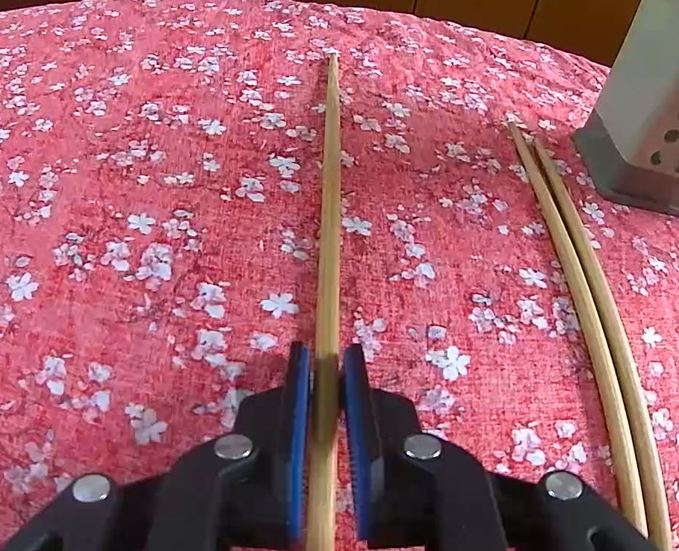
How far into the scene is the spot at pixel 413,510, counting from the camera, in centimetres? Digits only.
6.5
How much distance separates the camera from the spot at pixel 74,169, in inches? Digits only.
6.5
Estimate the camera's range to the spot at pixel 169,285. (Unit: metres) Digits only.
0.141
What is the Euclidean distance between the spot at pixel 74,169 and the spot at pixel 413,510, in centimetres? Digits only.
17.7
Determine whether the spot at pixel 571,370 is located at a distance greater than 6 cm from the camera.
yes
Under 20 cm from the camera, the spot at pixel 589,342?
yes
